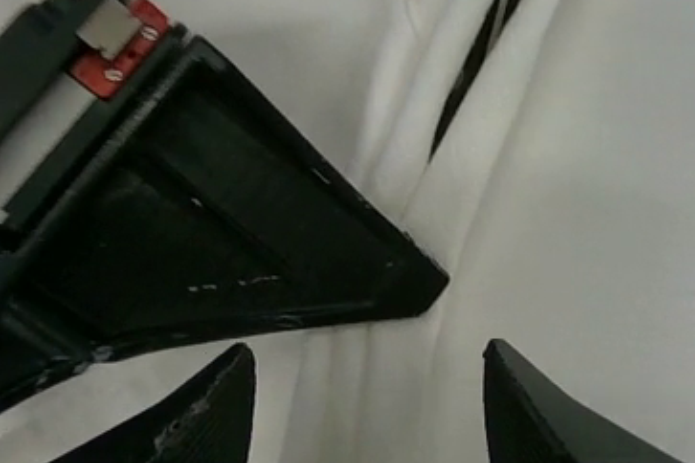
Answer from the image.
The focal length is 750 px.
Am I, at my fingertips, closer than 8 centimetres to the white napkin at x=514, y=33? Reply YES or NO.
NO
